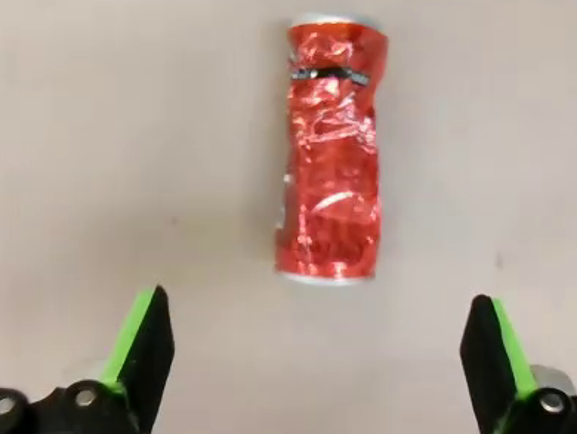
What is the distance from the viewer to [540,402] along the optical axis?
4.13 inches

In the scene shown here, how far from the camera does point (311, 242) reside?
250 mm

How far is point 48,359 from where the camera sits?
29.2cm

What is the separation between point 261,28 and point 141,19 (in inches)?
2.67

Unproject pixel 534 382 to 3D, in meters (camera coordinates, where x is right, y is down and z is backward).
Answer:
(0.058, 0.040, -0.114)

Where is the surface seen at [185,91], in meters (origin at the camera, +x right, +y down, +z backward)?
(-0.056, -0.068, -0.284)

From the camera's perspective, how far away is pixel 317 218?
9.82 inches

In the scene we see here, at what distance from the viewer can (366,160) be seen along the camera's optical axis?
0.251 metres

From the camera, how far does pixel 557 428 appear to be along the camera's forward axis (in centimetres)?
9.7

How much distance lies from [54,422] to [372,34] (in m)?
0.219

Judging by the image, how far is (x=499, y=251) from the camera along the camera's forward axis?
0.308m

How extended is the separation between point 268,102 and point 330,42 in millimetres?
56

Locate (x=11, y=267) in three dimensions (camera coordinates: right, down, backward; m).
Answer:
(-0.162, 0.032, -0.284)

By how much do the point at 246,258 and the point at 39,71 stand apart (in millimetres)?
159

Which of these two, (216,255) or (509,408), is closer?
(509,408)

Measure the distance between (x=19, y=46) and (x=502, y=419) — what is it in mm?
296

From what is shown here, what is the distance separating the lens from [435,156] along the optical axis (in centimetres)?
29.9

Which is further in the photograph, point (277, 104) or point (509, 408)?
point (277, 104)

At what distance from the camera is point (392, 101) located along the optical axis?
29.4cm

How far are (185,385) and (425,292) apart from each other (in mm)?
150
